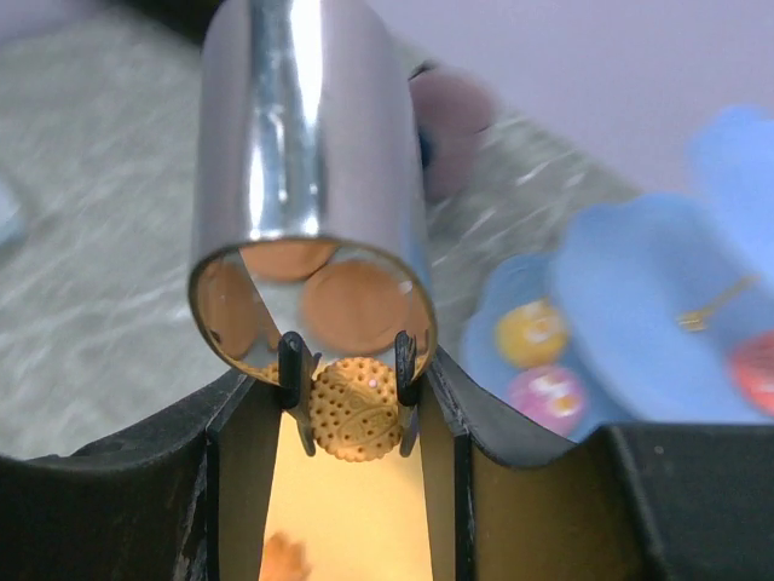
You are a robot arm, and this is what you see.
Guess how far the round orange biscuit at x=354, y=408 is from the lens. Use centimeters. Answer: The round orange biscuit at x=354, y=408 is at a depth of 12.8 cm.
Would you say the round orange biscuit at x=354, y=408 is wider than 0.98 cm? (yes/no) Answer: yes
